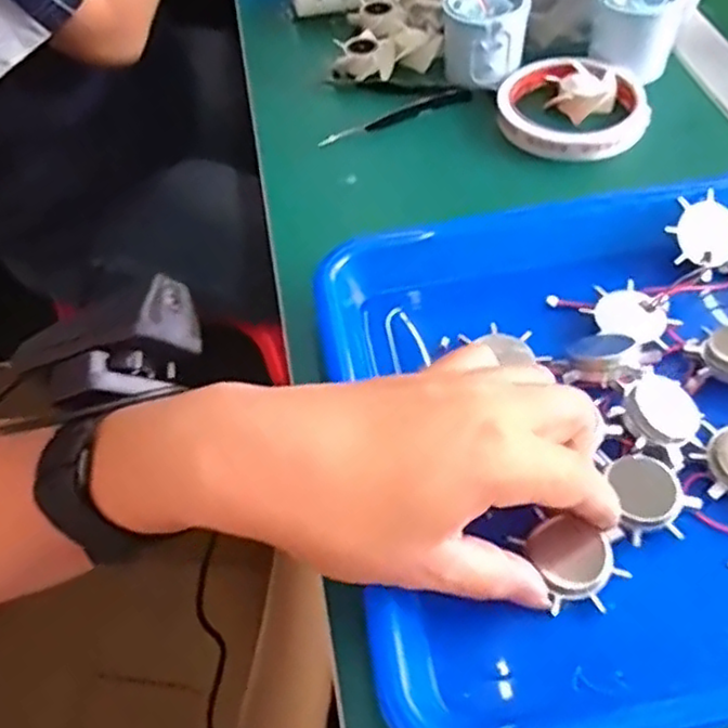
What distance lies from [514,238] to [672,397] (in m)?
0.12

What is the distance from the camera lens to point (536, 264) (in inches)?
15.25

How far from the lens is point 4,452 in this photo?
0.30 metres

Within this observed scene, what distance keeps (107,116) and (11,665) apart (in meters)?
0.76

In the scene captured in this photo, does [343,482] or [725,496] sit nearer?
[343,482]

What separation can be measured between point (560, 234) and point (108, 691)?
889mm

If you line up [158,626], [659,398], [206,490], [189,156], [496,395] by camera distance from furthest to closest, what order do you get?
[158,626], [189,156], [659,398], [496,395], [206,490]

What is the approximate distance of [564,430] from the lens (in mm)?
268

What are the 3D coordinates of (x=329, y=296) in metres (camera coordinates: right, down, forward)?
(-0.018, -0.035, 0.380)

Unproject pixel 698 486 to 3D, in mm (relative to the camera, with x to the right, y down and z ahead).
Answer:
(139, 51, 305)

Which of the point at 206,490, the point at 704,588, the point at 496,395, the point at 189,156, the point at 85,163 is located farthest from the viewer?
the point at 189,156

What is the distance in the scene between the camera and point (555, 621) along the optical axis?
276mm

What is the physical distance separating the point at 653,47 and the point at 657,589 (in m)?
0.35

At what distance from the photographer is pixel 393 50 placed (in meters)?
0.51

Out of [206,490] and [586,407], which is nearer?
[206,490]

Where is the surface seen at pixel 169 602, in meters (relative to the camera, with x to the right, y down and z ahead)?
(-0.268, 0.329, 1.007)

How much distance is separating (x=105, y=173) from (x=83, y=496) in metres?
0.52

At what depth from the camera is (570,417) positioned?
0.27 metres

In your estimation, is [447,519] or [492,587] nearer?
[447,519]

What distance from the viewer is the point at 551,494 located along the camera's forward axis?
0.809 feet

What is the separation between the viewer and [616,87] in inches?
18.48

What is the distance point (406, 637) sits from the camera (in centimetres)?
25.7

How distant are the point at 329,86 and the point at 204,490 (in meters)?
0.38
